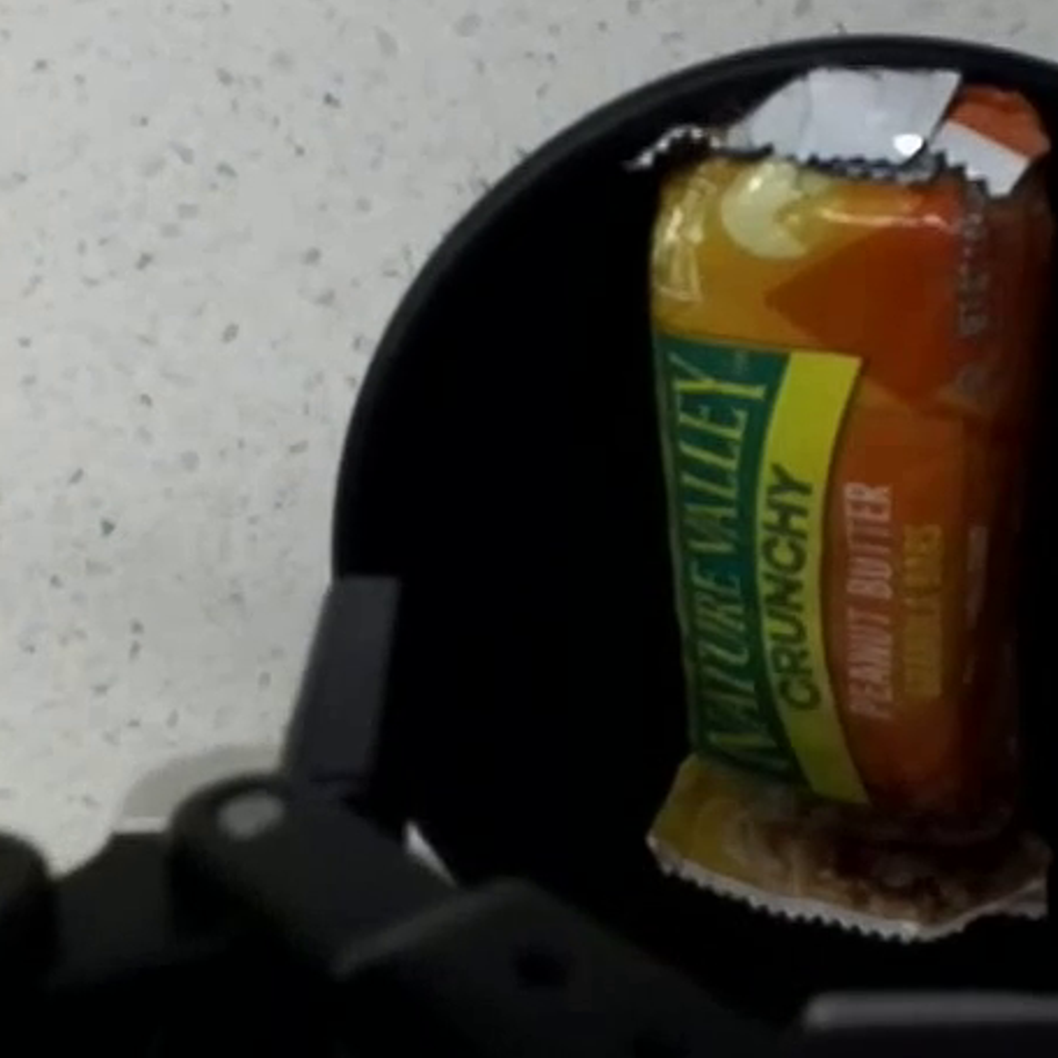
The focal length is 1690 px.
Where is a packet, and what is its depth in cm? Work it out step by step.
Pixel: (857, 228)
Edge pixels: (669, 502), (1017, 502)
Apparent size = 1017 - 669 = 348 px
Actual size ~ 3.9 cm
Distance from the camera = focal length * actual size / apparent size = 1690 * 3.9 / 348 = 18.9 cm
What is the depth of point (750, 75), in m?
0.182
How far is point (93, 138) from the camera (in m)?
0.252
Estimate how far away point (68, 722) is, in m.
0.274
